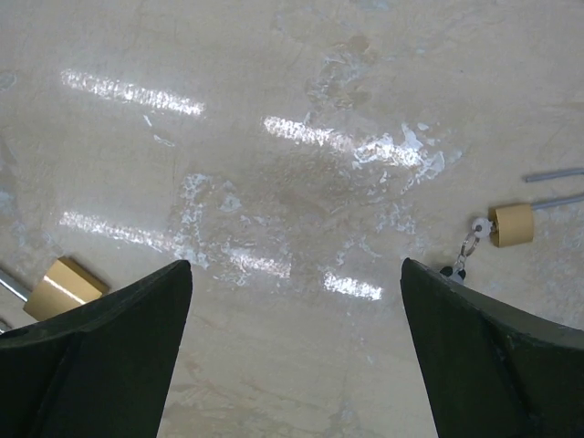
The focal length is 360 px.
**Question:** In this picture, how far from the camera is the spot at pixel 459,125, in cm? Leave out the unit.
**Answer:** 26.2

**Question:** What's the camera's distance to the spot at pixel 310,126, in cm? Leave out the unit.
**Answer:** 26.6

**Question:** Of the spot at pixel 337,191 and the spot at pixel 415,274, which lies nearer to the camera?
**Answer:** spot at pixel 415,274

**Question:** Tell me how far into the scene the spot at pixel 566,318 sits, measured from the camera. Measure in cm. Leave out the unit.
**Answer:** 28.4

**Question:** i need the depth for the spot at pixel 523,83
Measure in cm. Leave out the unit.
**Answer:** 25.5

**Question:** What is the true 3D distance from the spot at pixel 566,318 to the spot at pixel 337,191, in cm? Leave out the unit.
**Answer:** 21.1

